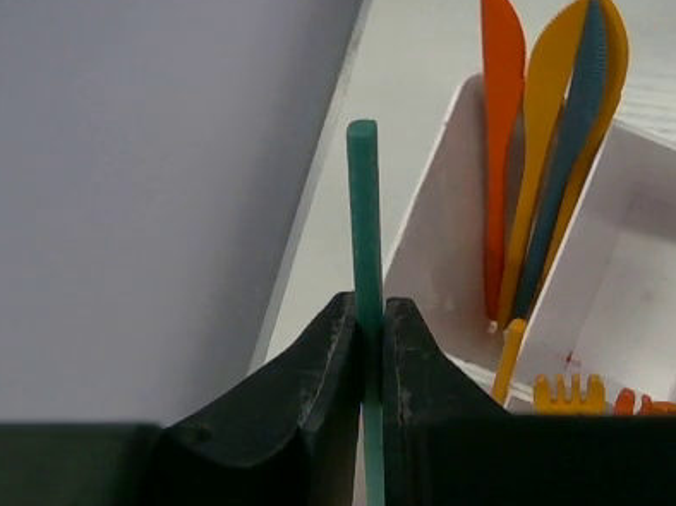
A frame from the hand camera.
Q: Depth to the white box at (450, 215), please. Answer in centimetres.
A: 24.8 centimetres
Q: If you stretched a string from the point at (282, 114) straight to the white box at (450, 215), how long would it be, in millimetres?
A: 200 millimetres
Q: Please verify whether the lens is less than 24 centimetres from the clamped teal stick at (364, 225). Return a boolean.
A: True
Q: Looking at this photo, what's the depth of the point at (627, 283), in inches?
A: 12.1 inches
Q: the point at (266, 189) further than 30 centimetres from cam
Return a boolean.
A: True
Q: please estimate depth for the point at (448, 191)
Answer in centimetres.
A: 23.9 centimetres
